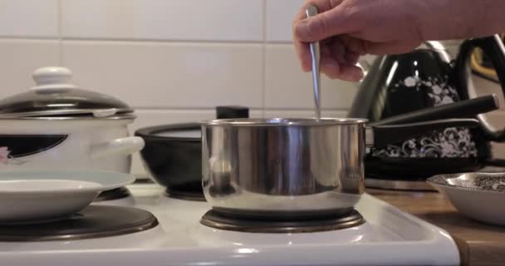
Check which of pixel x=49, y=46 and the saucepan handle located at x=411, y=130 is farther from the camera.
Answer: pixel x=49, y=46
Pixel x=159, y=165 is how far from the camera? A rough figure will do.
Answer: 1.08 meters
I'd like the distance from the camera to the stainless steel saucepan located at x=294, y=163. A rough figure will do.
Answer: 0.85 meters
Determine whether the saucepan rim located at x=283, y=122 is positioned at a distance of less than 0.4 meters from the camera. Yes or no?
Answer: no
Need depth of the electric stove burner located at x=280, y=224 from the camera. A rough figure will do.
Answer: 0.87 meters
